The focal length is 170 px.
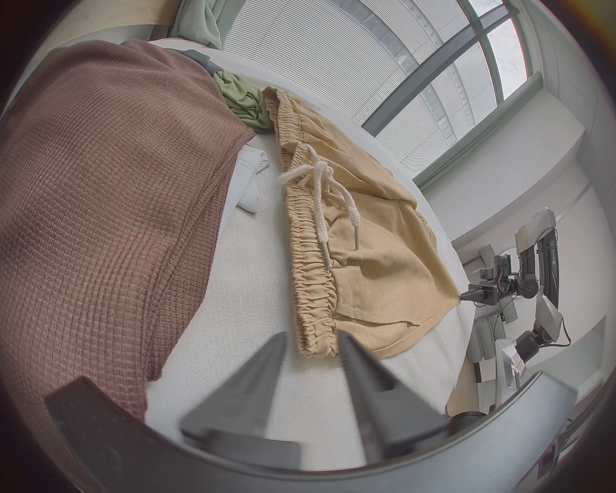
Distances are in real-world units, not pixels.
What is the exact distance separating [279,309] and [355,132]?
0.777 m

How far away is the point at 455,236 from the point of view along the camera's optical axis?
4.832 ft

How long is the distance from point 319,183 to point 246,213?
0.223 ft

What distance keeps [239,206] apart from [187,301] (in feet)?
0.263

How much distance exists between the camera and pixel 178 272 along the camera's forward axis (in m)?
0.060

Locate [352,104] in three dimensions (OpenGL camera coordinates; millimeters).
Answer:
(352, 1123, -1030)

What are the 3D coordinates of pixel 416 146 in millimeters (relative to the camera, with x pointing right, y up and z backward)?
(1159, 1065, -1384)

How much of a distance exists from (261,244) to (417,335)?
19.0 cm

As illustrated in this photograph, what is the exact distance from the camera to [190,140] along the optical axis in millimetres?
78

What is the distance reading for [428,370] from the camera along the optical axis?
0.158 meters

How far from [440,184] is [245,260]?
7.457 ft

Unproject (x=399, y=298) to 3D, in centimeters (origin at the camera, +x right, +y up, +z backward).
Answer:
(9.2, -5.2, -14.8)

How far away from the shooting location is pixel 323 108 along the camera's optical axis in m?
0.540

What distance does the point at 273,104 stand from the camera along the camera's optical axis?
185 mm

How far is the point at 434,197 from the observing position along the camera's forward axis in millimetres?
1614

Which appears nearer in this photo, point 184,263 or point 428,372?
point 184,263

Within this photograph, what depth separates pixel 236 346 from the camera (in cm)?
7.5

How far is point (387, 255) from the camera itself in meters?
0.150

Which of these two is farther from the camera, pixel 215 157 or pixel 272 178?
pixel 272 178

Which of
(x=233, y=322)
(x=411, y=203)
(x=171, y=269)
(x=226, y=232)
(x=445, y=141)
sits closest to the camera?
(x=171, y=269)

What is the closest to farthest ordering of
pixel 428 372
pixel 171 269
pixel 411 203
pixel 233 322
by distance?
pixel 171 269 → pixel 233 322 → pixel 428 372 → pixel 411 203

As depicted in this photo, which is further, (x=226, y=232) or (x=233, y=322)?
(x=226, y=232)

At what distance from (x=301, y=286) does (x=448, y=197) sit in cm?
220.9
